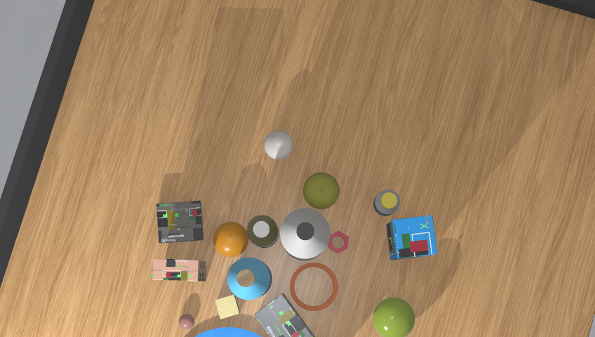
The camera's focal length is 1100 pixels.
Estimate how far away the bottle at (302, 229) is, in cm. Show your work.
Real size ≈ 8.9 cm
Edge pixels: (293, 210), (316, 256)
Size in pixels = √((316 − 293)² + (256 − 210)²) = 51 px
Distance from the camera = focal length × real size / size in pixels = 1100 × 8.9 / 51 = 192.0 cm
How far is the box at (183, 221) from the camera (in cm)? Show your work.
Real size ≈ 8.4 cm
Edge pixels: (158, 223), (201, 220)
Size in pixels = √((201 − 158)² + (223 − 220)²) = 43 px
Distance from the camera = focal length × real size / size in pixels = 1100 × 8.4 / 43 = 214.9 cm
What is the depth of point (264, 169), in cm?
217.2
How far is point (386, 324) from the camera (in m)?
2.071
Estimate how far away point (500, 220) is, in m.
2.162
